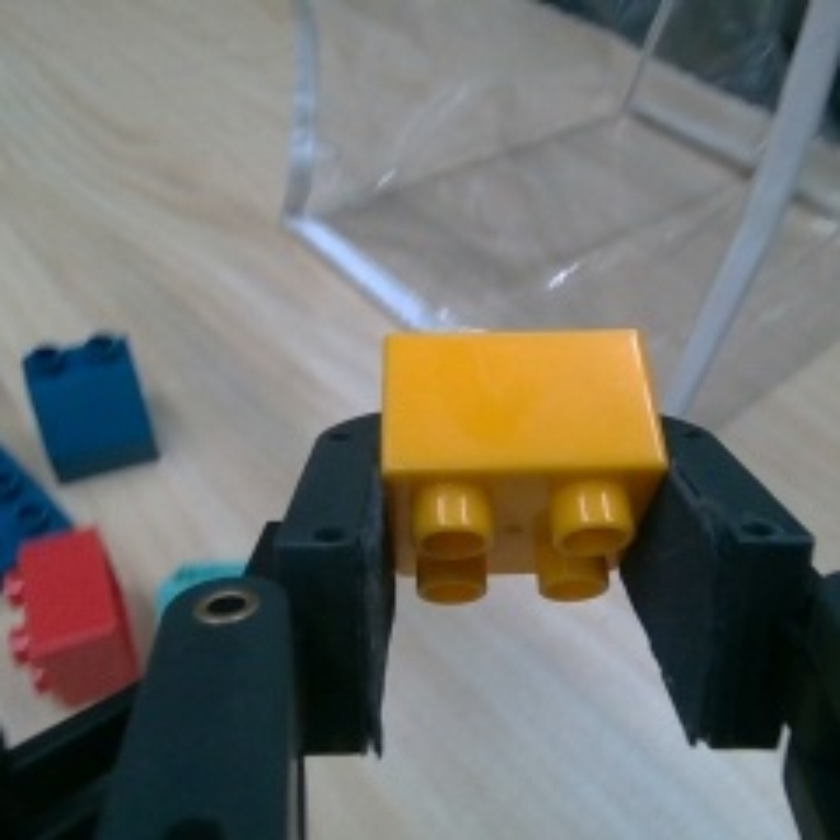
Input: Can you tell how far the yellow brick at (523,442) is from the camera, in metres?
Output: Its depth is about 0.087m.
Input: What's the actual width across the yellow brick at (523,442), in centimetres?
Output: Just about 3.2cm.
